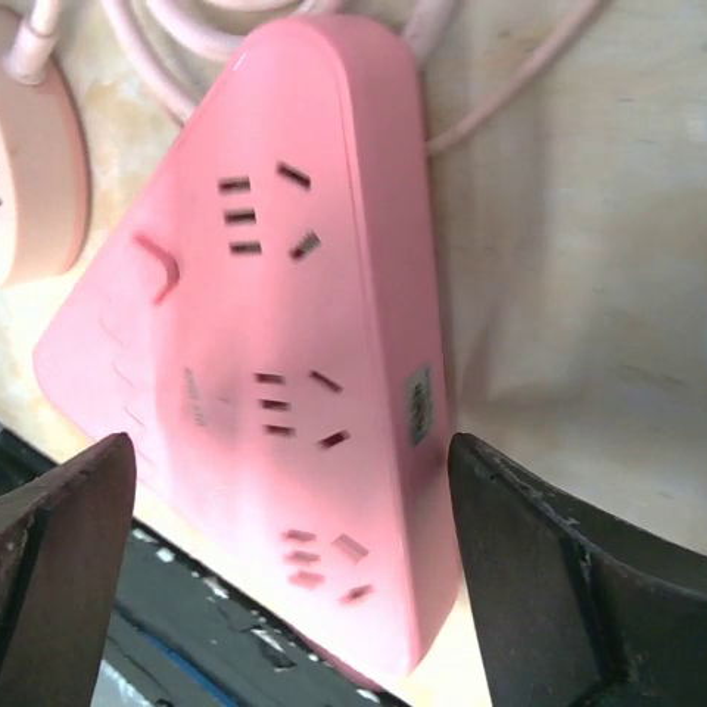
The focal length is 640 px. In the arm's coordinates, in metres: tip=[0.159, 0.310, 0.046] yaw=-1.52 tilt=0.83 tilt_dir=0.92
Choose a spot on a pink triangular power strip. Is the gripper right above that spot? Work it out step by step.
Pink triangular power strip: pixel (274, 339)
Spot straight below the gripper: (292, 445)
Error right in the picture ≈ 0.001 m
Error up in the picture ≈ 0.028 m
Picture right, in the arm's axes = (cos(yaw), sin(yaw)) = (cos(-1.52), sin(-1.52)) = (0.051, -0.999)
Picture up, in the arm's axes = (-sin(yaw), cos(yaw)) = (0.999, 0.051)
Move = error right × picture right + error up × picture up = 0.001 × (0.051, -0.999) + 0.028 × (0.999, 0.051) = (0.028, 0.000) m
New position = tip + move = (0.159, 0.310) + (0.028, 0.000) = (0.187, 0.310) m
Length of the move = √(0.028² + 0.000²) = 0.028 m
Lined up (within 0.02 m)? 0.028 ≥ 0.02, so no
